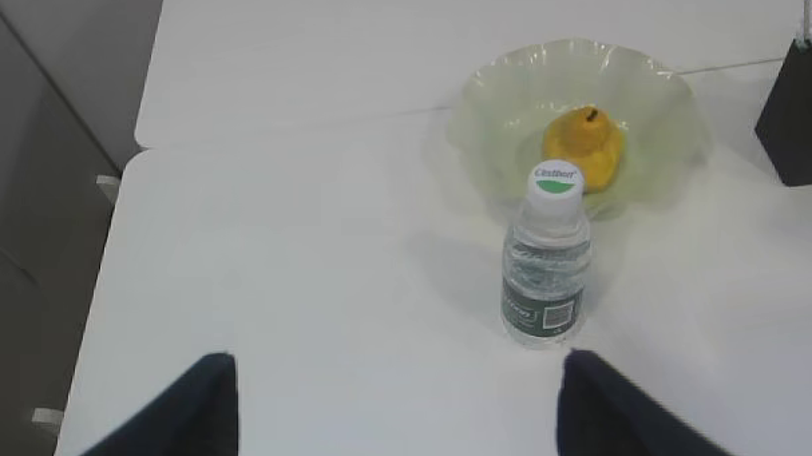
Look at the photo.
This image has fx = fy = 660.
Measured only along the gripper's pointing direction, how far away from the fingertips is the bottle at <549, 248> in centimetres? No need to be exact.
28 cm
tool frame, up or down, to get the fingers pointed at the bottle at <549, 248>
down
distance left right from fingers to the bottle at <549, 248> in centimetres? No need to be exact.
right: 10 cm
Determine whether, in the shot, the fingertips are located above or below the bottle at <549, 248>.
below
